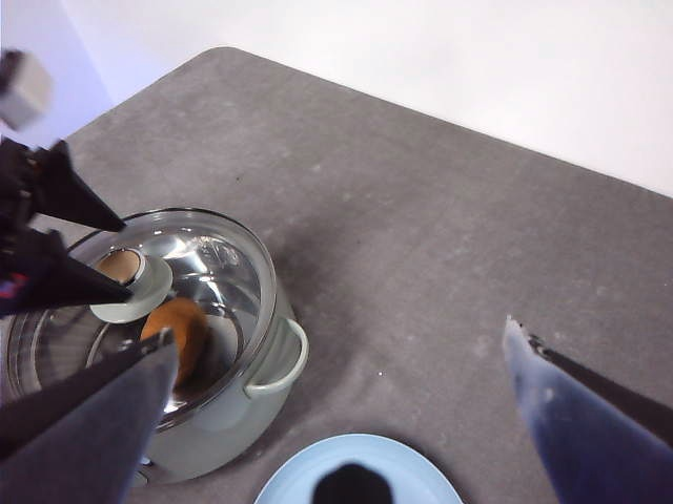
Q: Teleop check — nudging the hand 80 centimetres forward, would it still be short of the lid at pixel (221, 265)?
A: no
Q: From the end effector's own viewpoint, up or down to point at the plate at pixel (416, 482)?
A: down
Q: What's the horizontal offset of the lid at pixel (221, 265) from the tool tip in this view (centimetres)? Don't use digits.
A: thirteen centimetres left
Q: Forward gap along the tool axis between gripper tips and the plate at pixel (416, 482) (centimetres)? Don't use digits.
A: twenty-one centimetres
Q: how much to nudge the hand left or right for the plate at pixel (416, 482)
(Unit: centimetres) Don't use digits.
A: seven centimetres right
